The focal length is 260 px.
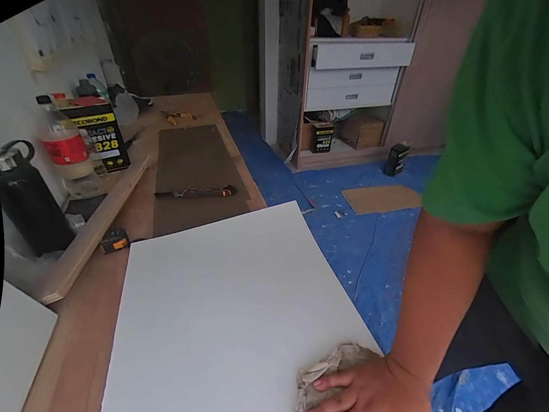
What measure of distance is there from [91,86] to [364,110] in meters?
1.916

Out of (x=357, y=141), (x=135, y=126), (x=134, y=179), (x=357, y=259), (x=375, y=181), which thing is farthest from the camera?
(x=357, y=141)

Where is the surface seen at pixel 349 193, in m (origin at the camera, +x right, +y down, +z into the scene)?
(0.560, -0.094, 1.980)

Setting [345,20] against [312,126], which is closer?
[345,20]

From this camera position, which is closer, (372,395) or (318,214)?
(372,395)

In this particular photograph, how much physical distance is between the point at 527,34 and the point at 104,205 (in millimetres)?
902

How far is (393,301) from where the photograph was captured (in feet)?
4.078

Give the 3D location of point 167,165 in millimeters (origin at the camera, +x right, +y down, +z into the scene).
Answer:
(-451, -173, 1110)

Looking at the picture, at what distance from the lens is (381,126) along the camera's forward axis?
90.08 inches

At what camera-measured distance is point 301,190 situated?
6.550ft

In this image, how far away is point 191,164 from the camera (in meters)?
1.140

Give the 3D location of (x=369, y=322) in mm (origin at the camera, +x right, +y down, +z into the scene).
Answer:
(424, 522, 1179)

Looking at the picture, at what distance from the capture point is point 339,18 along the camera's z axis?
1.699 metres

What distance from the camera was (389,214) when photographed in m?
1.739

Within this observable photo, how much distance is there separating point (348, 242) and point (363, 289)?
0.313m

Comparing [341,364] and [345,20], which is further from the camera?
[345,20]

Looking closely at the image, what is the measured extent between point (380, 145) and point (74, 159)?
2231mm

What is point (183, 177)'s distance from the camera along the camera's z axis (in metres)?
1.182

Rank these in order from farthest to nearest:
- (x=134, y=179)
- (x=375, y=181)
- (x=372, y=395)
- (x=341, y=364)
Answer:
(x=375, y=181), (x=134, y=179), (x=341, y=364), (x=372, y=395)

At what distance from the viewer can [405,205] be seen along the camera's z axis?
203.4 cm

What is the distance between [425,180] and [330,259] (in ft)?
3.737

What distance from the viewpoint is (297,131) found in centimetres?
209.7

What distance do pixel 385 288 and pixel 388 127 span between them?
4.932 ft
